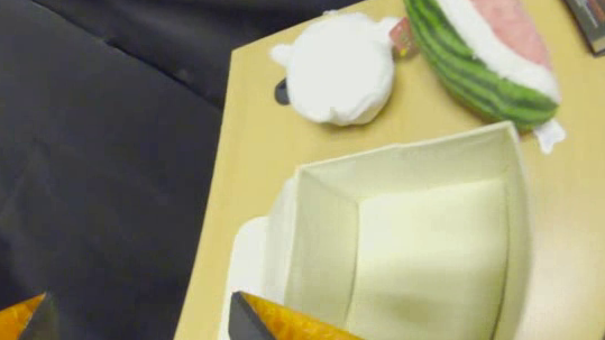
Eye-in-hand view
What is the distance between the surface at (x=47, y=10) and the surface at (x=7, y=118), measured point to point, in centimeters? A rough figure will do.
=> about 33 cm
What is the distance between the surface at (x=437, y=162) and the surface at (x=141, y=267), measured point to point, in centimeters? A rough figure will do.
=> about 81 cm
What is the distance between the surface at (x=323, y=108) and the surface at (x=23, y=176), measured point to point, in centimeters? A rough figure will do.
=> about 67 cm
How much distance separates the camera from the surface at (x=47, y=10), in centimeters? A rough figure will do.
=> about 62 cm
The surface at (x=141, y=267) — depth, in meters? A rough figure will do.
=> about 0.86 m
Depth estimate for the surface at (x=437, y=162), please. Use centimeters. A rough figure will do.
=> about 33 cm
